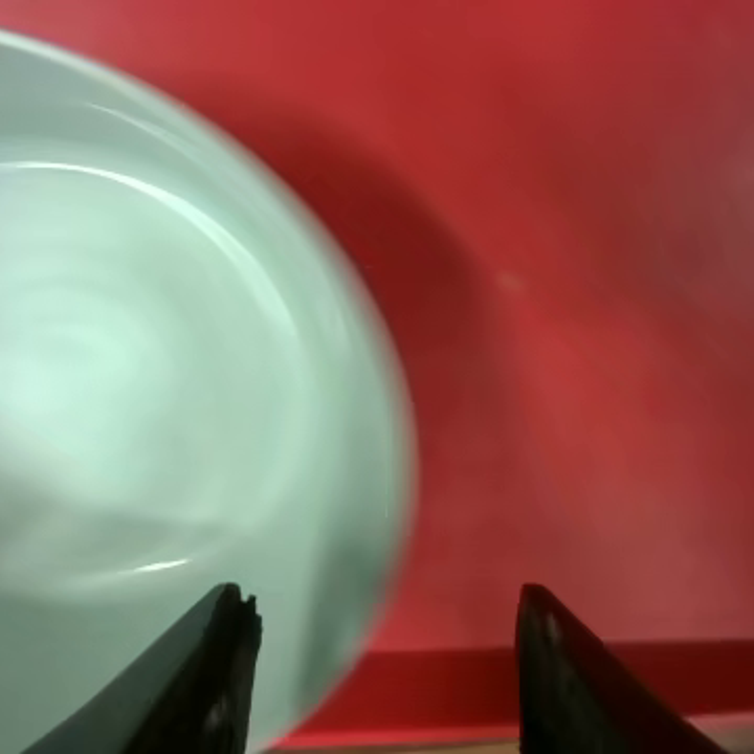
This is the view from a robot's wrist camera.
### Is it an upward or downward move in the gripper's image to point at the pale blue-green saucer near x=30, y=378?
Looks like up.

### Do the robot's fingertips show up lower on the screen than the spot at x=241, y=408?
Yes.

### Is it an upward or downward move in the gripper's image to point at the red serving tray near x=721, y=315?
Looks like up.

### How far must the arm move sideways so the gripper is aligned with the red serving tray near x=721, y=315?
For the red serving tray near x=721, y=315: 73 mm to the right.

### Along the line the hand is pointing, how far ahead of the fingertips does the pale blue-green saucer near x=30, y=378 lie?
The pale blue-green saucer near x=30, y=378: 47 mm.

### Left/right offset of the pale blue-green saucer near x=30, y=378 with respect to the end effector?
Roughly 68 mm to the left for the pale blue-green saucer near x=30, y=378.

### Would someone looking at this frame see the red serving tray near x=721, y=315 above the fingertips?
Yes.

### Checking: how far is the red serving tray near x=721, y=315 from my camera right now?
Approximately 147 mm.

